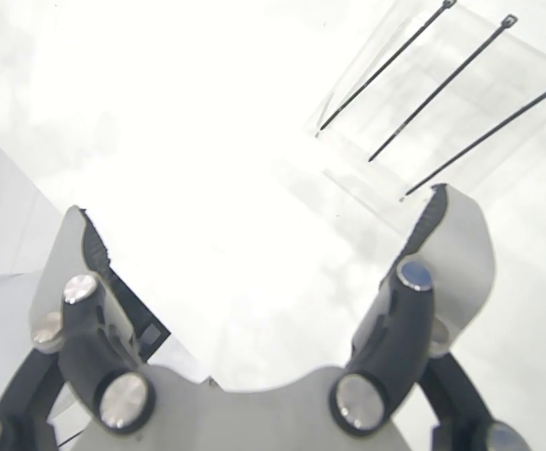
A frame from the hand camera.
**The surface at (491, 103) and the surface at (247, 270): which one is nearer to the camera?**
the surface at (491, 103)

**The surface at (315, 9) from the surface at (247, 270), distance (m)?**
0.207 m

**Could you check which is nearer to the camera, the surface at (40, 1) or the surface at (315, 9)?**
the surface at (315, 9)

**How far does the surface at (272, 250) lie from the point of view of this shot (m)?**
0.254 m

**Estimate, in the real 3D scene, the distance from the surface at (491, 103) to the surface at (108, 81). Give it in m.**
0.313 m

